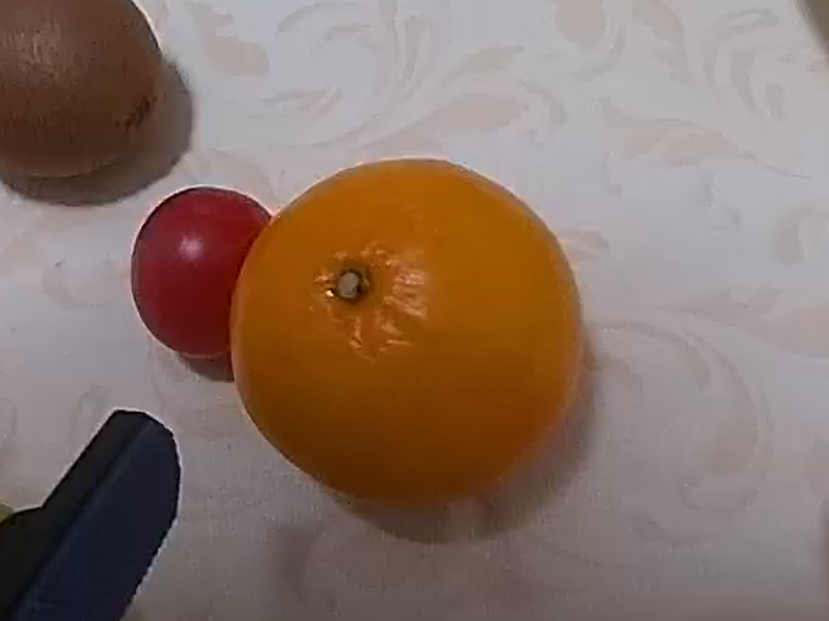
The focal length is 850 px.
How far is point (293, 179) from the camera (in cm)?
18.8
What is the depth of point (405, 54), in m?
0.206
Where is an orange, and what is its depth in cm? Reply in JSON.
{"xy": [406, 331], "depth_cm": 12.0}
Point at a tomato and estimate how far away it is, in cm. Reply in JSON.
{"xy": [196, 272], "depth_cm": 15.1}
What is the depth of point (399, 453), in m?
0.121
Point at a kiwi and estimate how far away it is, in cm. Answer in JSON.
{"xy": [50, 64], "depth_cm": 16.6}
